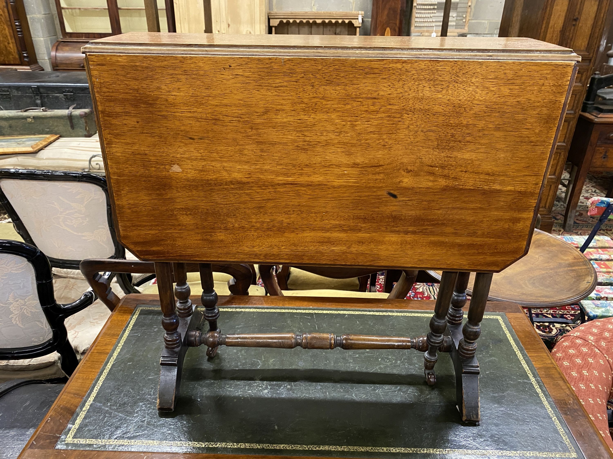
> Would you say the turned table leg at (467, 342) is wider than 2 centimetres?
Yes
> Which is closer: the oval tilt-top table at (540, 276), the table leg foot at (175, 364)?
The table leg foot
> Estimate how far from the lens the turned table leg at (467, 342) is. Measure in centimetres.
114.0 centimetres
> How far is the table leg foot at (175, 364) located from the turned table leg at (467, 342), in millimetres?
556 millimetres
